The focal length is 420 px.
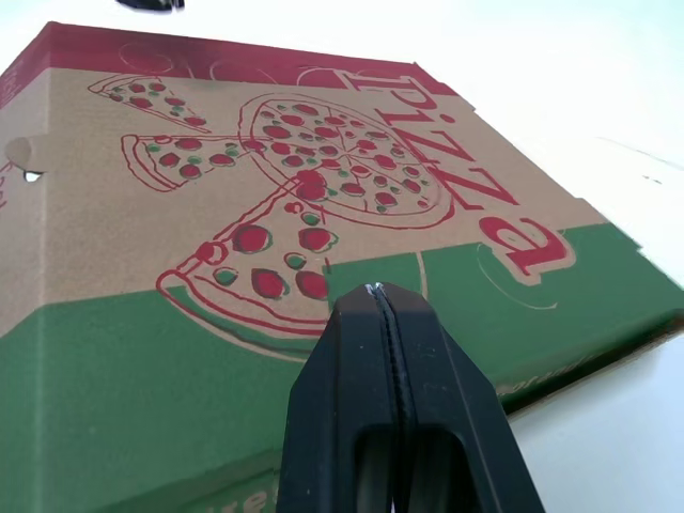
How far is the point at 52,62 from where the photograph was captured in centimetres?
16.6

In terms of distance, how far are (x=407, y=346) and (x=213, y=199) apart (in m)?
0.086

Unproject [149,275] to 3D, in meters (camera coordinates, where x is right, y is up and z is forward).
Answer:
(-0.049, -0.005, 0.105)

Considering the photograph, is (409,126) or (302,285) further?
(409,126)

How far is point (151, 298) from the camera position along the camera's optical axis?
0.100 meters

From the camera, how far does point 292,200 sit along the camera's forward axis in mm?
139

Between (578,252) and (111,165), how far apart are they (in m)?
0.168

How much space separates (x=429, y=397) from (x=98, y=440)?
6.1cm

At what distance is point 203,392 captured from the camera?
8.8cm

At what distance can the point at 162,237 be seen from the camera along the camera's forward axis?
0.114 metres

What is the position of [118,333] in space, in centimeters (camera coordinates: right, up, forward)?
(-5.0, -1.7, 9.2)

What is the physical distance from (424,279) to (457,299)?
12mm

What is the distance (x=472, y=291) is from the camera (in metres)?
0.131

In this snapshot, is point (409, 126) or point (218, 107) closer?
point (218, 107)

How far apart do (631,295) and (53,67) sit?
23.5 centimetres

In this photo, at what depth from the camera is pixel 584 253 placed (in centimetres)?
16.1

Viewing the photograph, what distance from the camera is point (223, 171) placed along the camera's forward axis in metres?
0.142

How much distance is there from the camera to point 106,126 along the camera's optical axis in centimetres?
14.4

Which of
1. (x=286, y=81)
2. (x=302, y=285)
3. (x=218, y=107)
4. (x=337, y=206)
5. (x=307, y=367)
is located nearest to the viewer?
(x=307, y=367)

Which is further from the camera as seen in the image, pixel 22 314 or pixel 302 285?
pixel 302 285

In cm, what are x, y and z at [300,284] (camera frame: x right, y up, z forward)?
(-1.1, -0.8, 11.5)

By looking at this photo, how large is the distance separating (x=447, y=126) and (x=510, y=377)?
0.474ft

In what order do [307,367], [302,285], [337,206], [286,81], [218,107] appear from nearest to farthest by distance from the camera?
[307,367] < [302,285] < [337,206] < [218,107] < [286,81]
